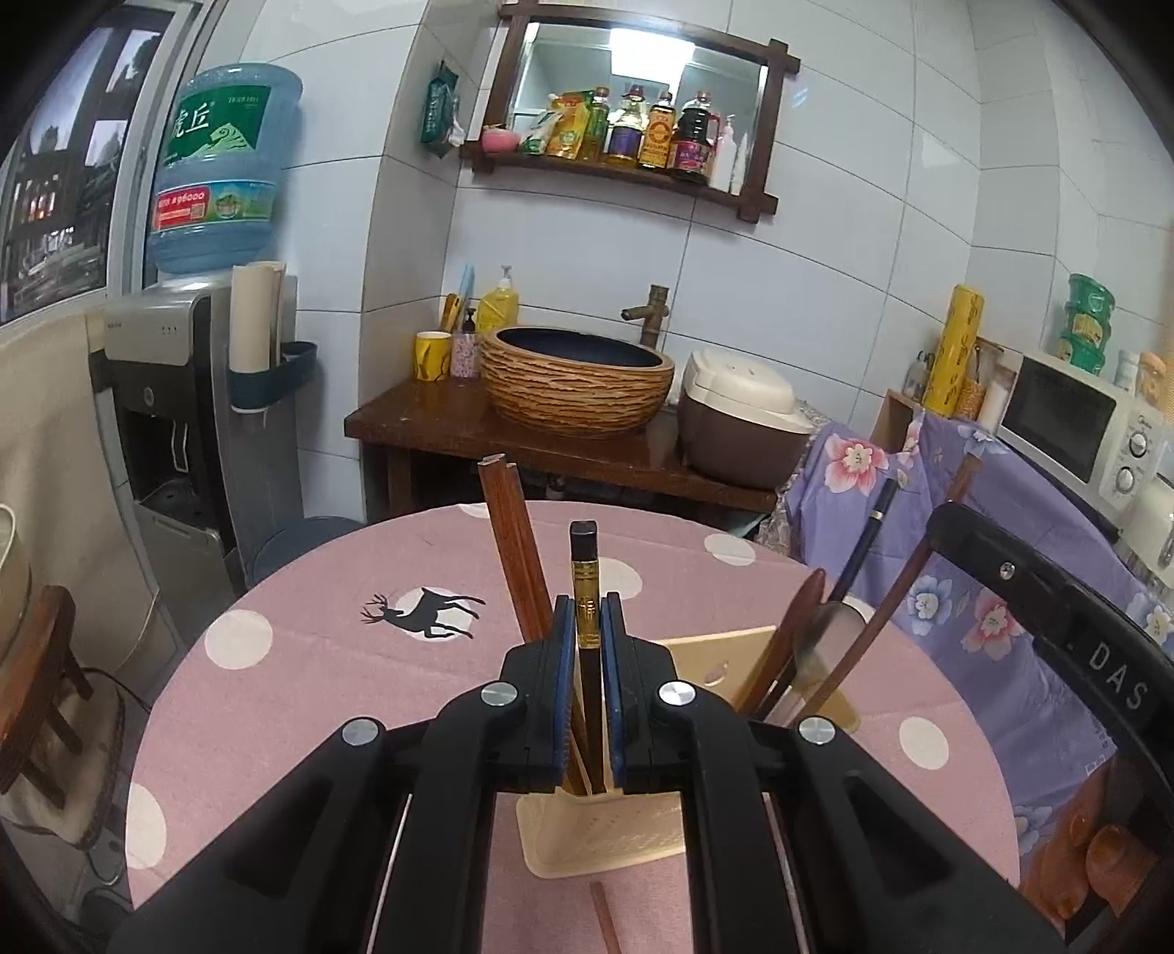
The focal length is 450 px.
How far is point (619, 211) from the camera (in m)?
0.940
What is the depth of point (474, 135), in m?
0.832
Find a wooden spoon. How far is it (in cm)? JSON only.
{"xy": [793, 632], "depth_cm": 19.9}
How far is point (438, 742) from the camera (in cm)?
6.5
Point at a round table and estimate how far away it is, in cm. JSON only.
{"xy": [294, 698], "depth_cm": 26.1}
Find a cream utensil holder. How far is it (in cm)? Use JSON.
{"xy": [602, 837], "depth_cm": 15.8}
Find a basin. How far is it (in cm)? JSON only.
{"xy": [580, 382], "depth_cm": 71.3}
